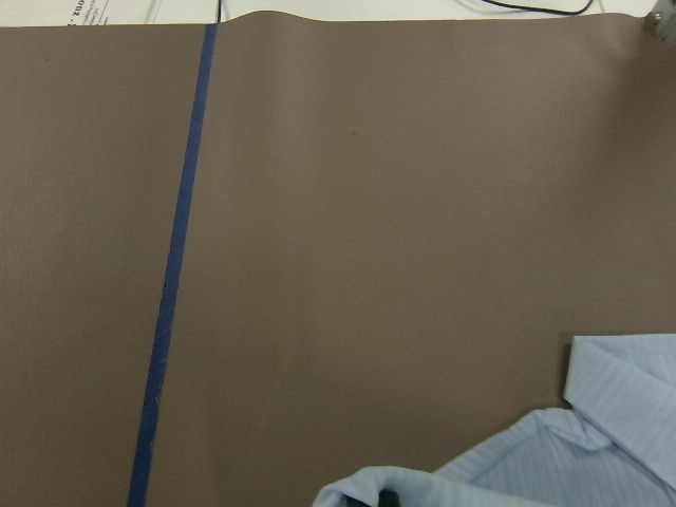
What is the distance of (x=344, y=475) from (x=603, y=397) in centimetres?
15.5

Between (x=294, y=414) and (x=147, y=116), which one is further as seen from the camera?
(x=147, y=116)

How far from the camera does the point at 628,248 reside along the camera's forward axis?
0.322 metres

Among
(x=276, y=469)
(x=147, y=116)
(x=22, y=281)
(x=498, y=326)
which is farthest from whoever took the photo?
(x=147, y=116)

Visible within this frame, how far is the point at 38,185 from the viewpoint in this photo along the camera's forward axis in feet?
1.163

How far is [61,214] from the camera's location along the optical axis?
34.4cm

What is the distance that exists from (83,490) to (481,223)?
288 mm

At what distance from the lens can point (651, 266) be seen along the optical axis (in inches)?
12.47

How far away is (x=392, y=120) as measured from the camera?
1.214ft

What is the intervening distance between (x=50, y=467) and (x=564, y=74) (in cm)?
44.2

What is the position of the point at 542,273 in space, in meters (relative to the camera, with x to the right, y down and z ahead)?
(0.131, 0.011, 0.317)

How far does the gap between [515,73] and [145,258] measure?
1.020ft

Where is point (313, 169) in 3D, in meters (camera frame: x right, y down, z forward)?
(-0.018, -0.063, 0.354)

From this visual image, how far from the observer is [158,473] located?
0.272 meters

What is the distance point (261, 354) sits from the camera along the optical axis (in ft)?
0.981

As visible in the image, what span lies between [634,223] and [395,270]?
0.542 feet

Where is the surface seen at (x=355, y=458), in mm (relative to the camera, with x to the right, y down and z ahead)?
(9, 113, 273)

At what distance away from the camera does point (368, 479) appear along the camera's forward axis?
22.0 cm

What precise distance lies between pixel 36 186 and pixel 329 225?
215 millimetres

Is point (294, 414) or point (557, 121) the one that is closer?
point (294, 414)

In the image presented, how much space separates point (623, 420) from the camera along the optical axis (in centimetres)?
27.7

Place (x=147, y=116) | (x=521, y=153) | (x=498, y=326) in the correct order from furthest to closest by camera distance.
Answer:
(x=147, y=116) > (x=521, y=153) > (x=498, y=326)

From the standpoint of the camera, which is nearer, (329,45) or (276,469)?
(276,469)
